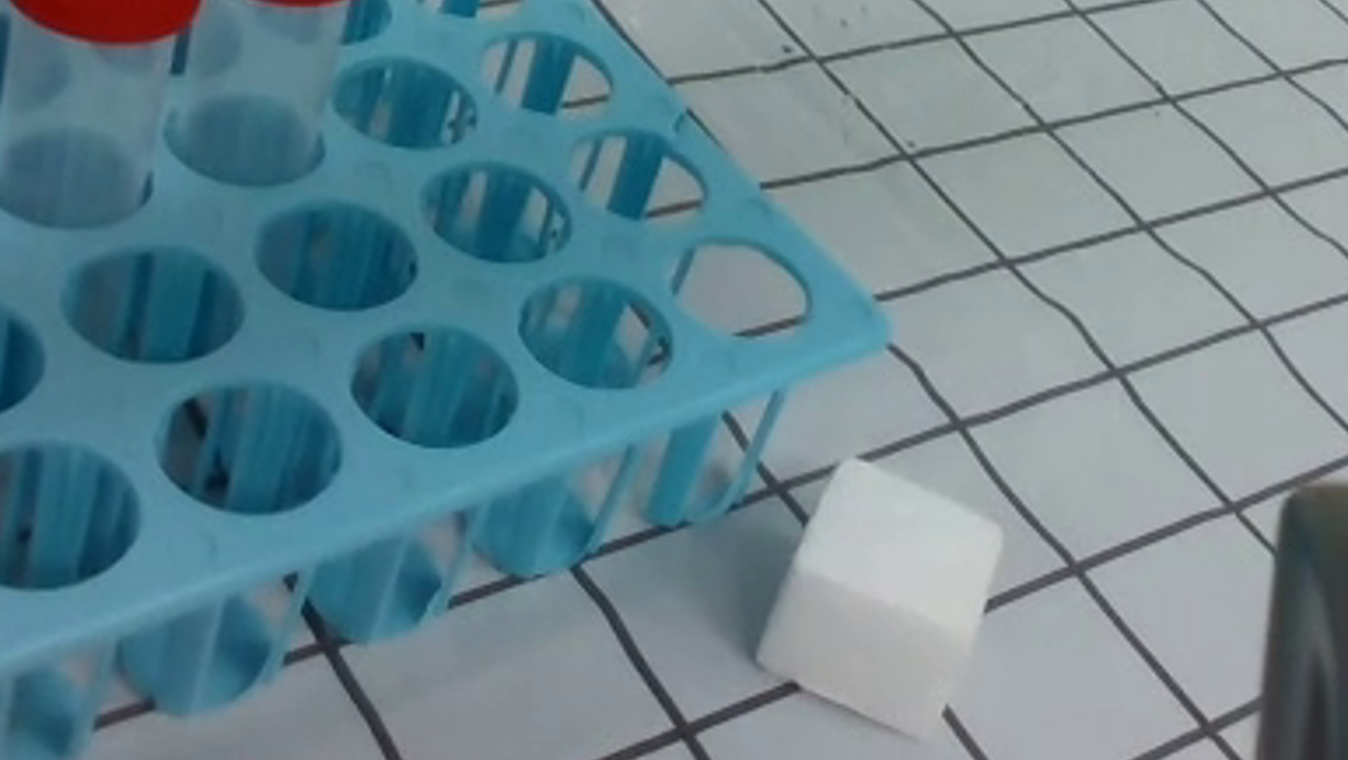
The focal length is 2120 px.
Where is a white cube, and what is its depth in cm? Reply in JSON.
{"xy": [873, 625], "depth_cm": 37.6}
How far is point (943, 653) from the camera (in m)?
0.376
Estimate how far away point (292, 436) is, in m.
0.340
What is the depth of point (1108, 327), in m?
0.507
